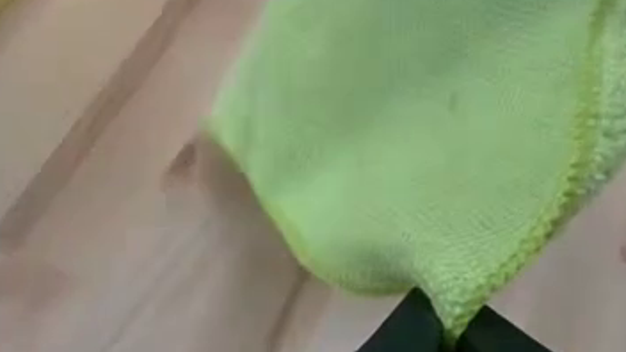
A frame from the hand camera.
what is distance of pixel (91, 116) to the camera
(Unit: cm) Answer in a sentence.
From where the picture was taken, pixel (91, 116) is about 26.8 centimetres away.
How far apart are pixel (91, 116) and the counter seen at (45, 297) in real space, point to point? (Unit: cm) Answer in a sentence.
The segment joining pixel (91, 116) and the counter seen at (45, 297) has a length of 8.1 centimetres.
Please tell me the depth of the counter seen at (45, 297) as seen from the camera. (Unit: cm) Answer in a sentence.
The counter seen at (45, 297) appears at a camera distance of 23.3 centimetres.
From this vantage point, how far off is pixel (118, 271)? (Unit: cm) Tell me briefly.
The z-distance from the camera to pixel (118, 271) is 24.2 centimetres.
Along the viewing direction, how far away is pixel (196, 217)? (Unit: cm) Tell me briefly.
The picture puts pixel (196, 217) at a depth of 25.6 centimetres.
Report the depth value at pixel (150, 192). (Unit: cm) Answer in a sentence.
Relative to the camera, pixel (150, 192) sits at a depth of 25.8 centimetres.
